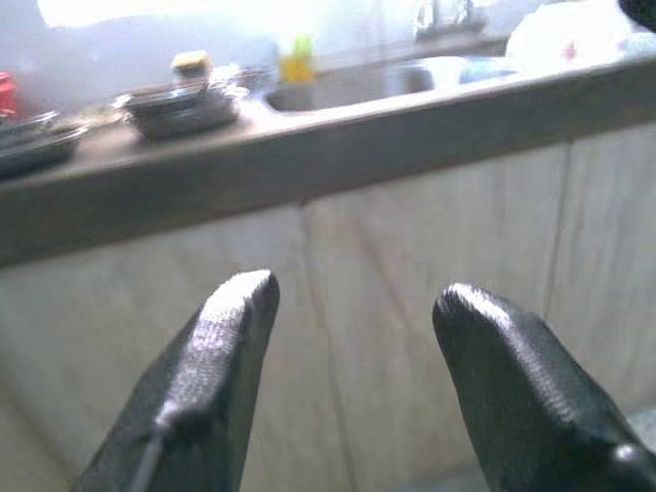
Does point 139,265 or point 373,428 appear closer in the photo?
point 139,265

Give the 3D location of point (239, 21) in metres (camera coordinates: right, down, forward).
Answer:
(-0.193, -0.473, 0.880)

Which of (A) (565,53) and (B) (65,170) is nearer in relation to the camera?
(B) (65,170)

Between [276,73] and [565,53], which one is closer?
[565,53]

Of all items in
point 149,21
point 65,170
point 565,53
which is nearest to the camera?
point 65,170

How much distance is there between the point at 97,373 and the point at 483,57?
2.816 ft

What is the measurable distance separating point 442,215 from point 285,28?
0.603 metres

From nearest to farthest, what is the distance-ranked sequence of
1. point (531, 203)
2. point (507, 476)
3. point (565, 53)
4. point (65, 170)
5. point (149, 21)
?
point (507, 476)
point (65, 170)
point (531, 203)
point (565, 53)
point (149, 21)

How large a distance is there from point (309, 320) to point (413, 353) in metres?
0.188

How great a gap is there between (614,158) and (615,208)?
0.278 feet

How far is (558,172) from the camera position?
57.5cm

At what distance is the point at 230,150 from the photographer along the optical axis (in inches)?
17.73

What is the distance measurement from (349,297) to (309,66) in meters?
0.555

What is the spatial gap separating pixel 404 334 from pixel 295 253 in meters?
0.225

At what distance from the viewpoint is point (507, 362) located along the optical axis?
0.070 m

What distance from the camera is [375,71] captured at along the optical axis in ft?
3.218

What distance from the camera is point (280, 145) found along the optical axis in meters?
0.459

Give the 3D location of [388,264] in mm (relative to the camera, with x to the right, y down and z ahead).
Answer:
(79, 26, 575)

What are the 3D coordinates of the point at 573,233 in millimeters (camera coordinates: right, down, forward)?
(366, -19, 631)

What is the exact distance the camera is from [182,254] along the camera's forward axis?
1.640ft

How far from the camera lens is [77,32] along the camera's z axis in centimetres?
83.4

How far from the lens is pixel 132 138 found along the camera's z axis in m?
0.533

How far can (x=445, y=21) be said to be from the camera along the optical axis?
892 mm
